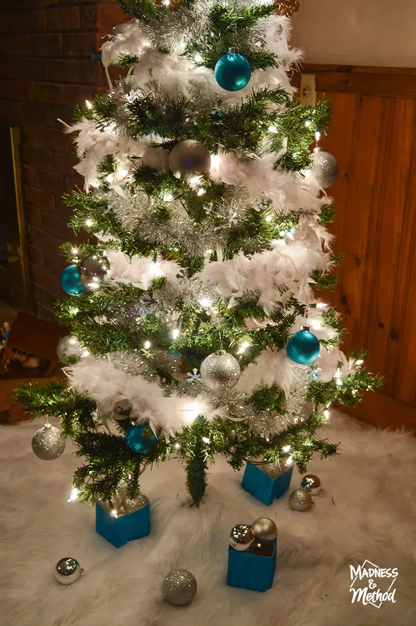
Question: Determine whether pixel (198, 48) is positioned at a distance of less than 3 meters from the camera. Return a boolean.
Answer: True

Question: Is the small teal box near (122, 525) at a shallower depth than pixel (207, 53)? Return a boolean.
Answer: False

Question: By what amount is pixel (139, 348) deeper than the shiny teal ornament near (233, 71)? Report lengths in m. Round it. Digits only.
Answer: 0.2

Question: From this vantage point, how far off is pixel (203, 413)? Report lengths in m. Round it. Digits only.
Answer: 1.4

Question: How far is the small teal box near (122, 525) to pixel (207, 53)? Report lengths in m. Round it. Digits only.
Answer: 0.8

